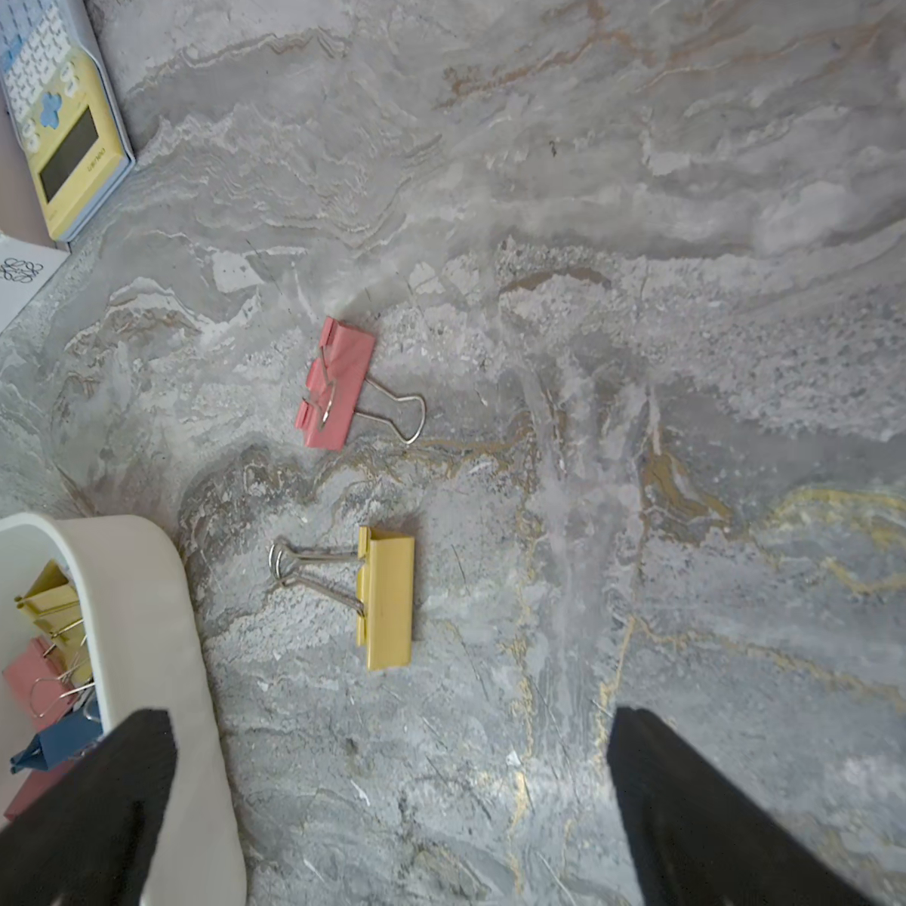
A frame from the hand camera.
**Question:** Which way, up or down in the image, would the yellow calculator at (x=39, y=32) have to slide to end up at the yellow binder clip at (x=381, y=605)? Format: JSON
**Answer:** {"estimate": "down"}

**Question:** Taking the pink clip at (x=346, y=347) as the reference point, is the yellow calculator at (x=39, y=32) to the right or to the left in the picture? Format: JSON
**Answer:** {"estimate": "left"}

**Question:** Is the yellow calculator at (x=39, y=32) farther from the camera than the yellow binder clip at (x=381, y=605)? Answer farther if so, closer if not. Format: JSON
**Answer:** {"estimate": "farther"}

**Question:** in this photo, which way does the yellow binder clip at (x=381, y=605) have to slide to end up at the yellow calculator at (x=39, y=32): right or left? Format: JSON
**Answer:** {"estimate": "left"}

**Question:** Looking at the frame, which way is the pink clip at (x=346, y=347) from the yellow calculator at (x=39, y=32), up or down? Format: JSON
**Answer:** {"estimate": "down"}

